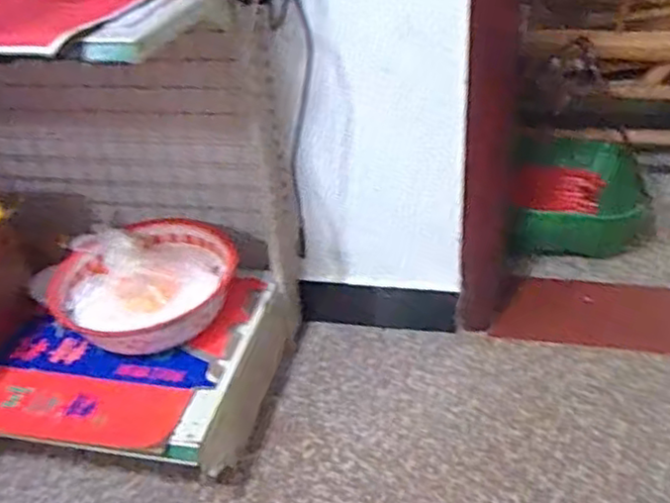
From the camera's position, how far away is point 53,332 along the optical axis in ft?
4.454

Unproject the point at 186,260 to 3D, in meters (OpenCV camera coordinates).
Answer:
(-0.296, 0.019, 1.351)

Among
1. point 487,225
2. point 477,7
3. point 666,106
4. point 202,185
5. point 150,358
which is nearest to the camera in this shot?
point 477,7

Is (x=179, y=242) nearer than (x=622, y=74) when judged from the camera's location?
Yes

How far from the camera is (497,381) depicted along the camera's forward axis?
4.370ft

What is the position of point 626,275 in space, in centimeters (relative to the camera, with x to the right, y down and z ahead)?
(66.1, 5.5, 153.4)

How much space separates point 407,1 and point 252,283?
580mm

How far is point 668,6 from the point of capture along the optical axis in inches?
65.36

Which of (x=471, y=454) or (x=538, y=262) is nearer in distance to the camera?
(x=471, y=454)

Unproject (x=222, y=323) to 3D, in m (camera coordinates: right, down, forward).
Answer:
(-0.211, 0.134, 1.268)

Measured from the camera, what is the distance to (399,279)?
4.731ft

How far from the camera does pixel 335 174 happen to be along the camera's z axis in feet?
4.348

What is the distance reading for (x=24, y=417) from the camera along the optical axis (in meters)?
1.220

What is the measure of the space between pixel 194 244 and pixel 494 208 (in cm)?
61.6

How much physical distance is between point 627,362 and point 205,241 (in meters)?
0.882

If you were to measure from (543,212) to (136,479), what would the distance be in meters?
1.062

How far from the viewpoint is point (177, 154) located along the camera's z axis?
1.429m

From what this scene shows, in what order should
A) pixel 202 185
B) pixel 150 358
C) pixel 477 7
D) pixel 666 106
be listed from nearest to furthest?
pixel 477 7 < pixel 150 358 < pixel 202 185 < pixel 666 106

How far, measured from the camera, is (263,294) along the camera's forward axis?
1318 mm

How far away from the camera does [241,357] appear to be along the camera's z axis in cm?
123.1

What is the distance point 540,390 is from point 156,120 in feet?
3.025

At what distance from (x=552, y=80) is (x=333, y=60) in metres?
0.689
